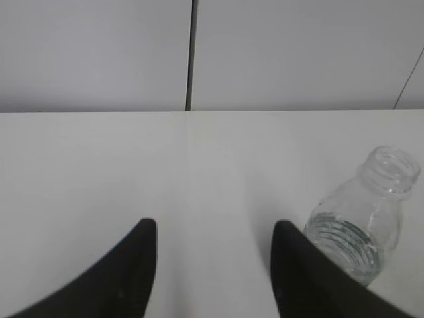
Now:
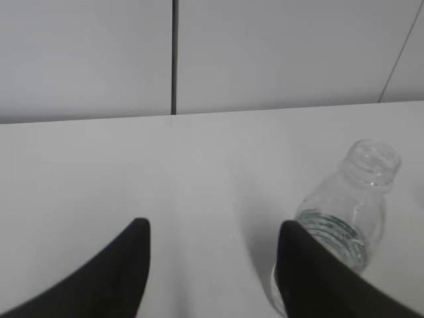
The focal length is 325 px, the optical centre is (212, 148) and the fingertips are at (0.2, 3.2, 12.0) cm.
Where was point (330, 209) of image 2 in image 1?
[346, 214]
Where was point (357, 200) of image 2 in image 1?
[374, 206]
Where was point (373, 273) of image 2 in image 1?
[387, 280]
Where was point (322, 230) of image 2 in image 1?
[335, 234]
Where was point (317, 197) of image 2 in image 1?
[332, 201]
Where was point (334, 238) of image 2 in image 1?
[346, 242]
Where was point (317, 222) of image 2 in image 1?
[330, 226]
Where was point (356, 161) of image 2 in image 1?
[374, 167]
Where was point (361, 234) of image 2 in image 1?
[375, 240]
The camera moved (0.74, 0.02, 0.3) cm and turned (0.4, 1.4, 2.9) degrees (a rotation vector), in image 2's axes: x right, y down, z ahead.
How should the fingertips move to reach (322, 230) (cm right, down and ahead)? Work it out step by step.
Match in image 1: (335, 234)
Lens distortion: small
With the camera's turn undone = (335, 234) rotated by (-0.4, -1.4, -2.9) degrees = (330, 230)
Shift in x = 330 − 322 = 8 px, too small to triangulate
Depth ≈ 22.3 cm
Right of the camera = (x − centre x) × depth / focal length = (322 − 212) × 22.3 / 325 = 7.5 cm
Down from the camera = (y − centre y) × depth / focal length = (230 − 148) × 22.3 / 325 = 5.6 cm
Offset = (right, down, depth) − fingertips = (7.5, 5.6, 22.3) − (0.2, 3.2, 12.0) = (7.3, 2.4, 10.3) cm
Is that point where the fingertips would close? no
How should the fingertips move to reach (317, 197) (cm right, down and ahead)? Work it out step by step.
Match in image 1: (332, 201)
Lens distortion: small
With the camera's turn undone = (332, 201) rotated by (-0.4, -1.4, -2.9) degrees = (326, 197)
Shift in x = 326 − 317 = 9 px, too small to triangulate
Depth ≈ 22.4 cm
Right of the camera = (x − centre x) × depth / focal length = (317 − 212) × 22.4 / 325 = 7.2 cm
Down from the camera = (y − centre y) × depth / focal length = (197 − 148) × 22.4 / 325 = 3.4 cm
Offset = (right, down, depth) − fingertips = (7.2, 3.4, 22.4) − (0.2, 3.2, 12.0) = (7.0, 0.2, 10.4) cm
Is that point where the fingertips would close? no
